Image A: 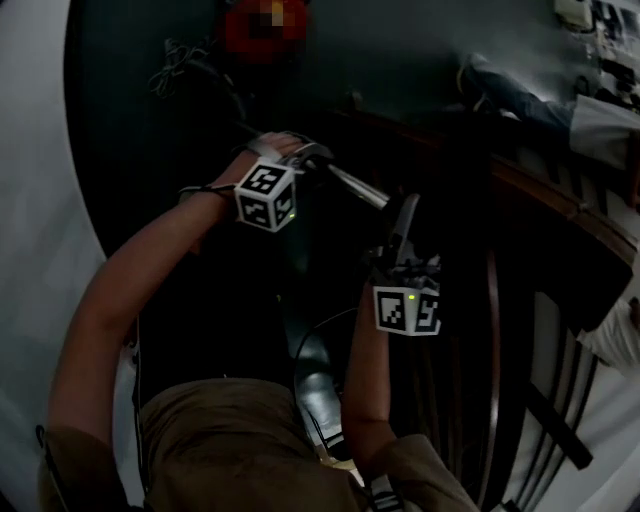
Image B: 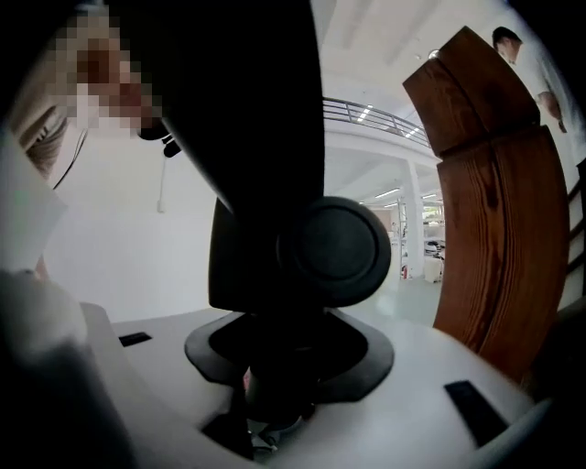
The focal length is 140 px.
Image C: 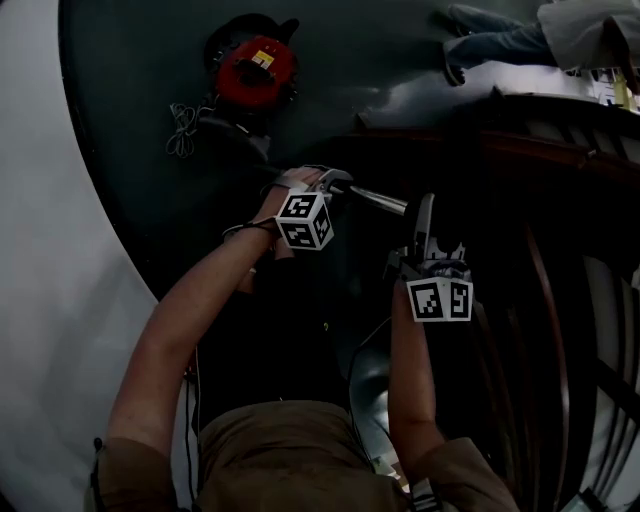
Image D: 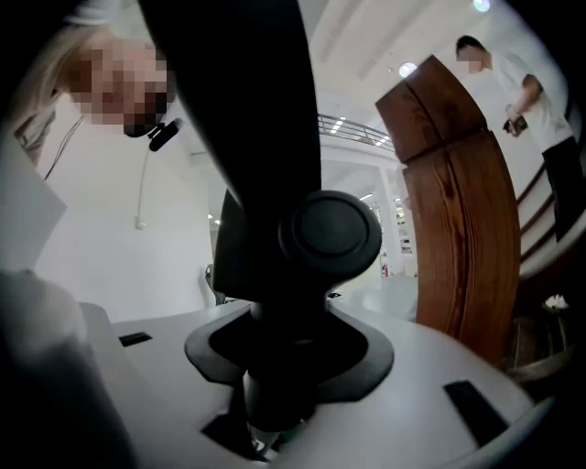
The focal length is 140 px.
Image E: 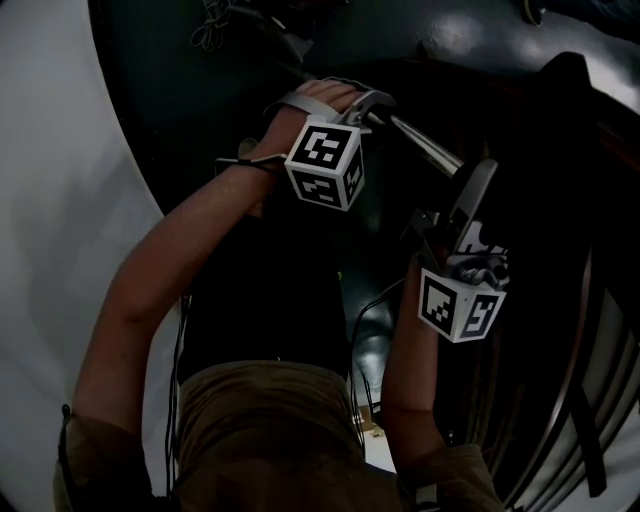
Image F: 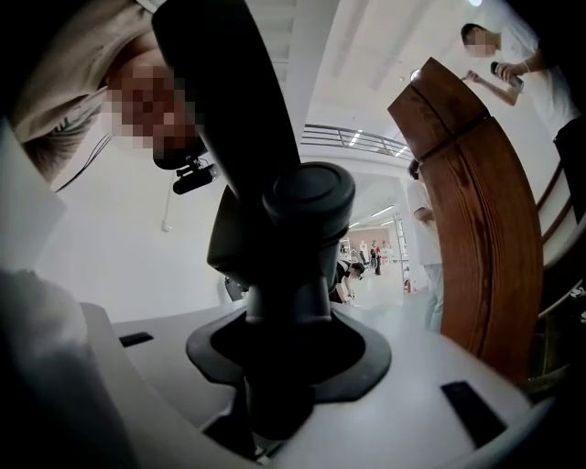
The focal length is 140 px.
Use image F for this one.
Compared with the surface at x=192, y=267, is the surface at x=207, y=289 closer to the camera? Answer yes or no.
no
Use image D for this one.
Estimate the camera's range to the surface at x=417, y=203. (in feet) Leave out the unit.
0.5
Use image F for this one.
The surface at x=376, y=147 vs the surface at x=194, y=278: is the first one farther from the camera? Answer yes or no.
yes
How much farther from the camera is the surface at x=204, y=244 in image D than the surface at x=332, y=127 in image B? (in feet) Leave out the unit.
1.7
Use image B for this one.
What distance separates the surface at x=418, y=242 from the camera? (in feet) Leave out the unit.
7.1
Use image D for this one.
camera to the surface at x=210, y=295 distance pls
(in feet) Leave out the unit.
7.0
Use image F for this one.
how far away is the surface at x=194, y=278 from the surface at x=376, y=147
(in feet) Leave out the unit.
14.2
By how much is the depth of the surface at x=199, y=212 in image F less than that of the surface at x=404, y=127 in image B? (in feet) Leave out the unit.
2.4
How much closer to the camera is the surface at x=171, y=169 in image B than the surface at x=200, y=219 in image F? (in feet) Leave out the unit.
2.1
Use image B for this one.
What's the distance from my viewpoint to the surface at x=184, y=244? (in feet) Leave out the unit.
4.1
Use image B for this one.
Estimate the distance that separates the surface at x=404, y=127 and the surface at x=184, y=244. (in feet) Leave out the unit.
15.8
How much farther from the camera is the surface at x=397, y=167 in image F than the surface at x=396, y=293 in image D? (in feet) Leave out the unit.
2.1
